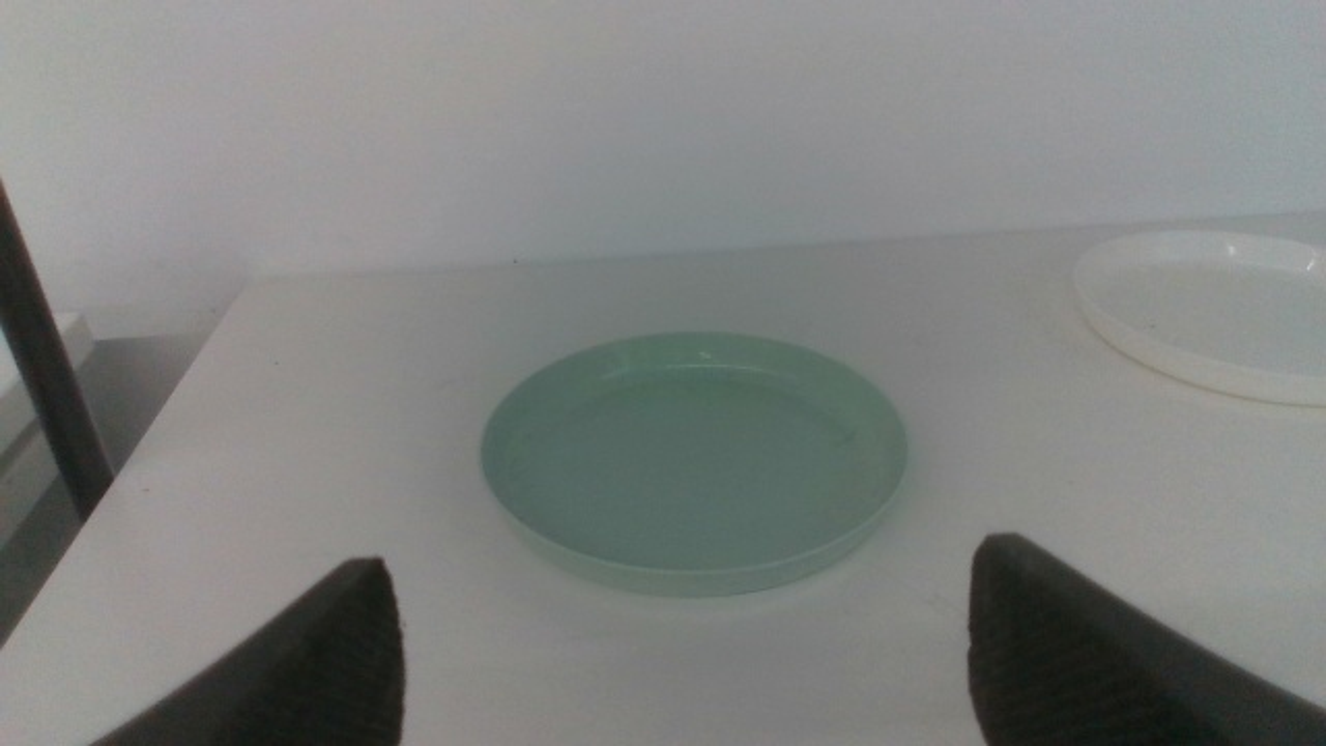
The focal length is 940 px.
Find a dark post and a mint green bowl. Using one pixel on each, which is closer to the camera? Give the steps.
Dark post: pixel (25, 311), depth ~ 38.4 cm
Mint green bowl: pixel (697, 452), depth ~ 42.5 cm
Compare the depths: 38.4 < 42.5
Answer: dark post
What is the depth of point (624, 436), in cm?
43.8
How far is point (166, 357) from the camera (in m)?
0.640
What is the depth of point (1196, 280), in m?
0.575
